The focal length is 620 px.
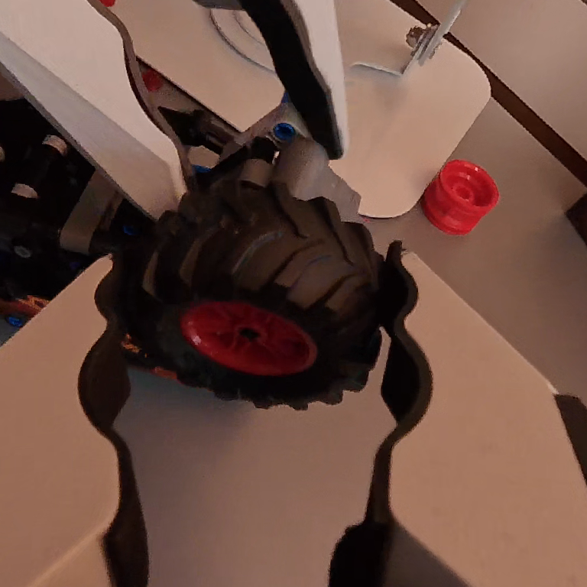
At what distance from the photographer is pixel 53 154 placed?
16.4 cm

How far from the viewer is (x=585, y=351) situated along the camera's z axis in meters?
0.298

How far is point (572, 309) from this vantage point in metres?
0.310

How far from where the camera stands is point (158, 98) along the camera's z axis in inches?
11.41

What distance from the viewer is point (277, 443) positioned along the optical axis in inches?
8.66

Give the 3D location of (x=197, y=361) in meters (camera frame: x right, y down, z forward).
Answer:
(-0.021, 0.015, 0.131)

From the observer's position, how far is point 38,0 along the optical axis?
4.46 inches

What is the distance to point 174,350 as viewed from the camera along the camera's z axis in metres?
0.129

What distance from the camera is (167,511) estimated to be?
0.194 m

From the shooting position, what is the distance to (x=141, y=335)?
129 mm
